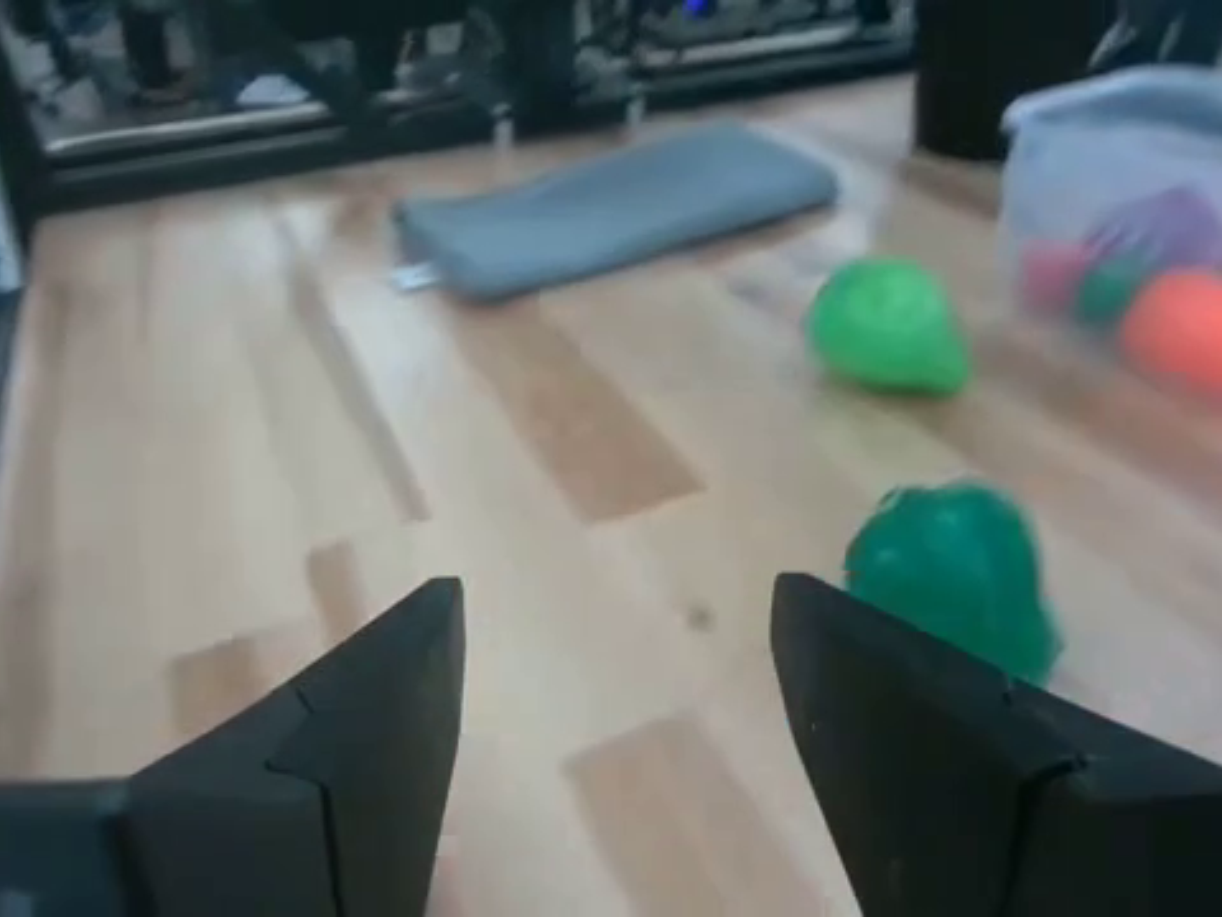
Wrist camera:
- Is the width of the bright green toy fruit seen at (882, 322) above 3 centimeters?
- yes
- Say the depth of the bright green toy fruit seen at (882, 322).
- Maybe 30.4 centimeters.
